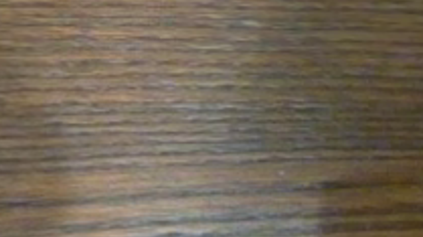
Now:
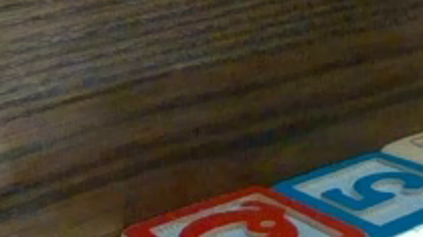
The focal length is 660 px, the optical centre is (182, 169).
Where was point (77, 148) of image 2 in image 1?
[375, 196]
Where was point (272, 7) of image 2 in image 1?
out of view
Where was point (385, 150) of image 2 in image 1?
out of view
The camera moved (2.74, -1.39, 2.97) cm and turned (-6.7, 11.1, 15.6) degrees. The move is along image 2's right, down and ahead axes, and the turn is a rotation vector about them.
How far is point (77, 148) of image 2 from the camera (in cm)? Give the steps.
In image 1: (375, 196)
Lens distortion: small
Without the rotation = (375, 196) rotated by (6.7, -11.1, -15.6) degrees = (234, 85)
Parallax in x = 234 - 77 = 157 px
Pixels from centre = 234 - 182 = 52 px
Depth = (focal length * move right - pixels from centre * move ahead) / parallax = (660 * 2.74 - 52 * 2.97) / 157 = (1808.4 - 154.44) / 157 = 1653.96 / 157 = 10.5 cm
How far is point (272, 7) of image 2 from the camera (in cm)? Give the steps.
In image 1: out of view, so can't triangulate
Depth ≈ 11.8 cm
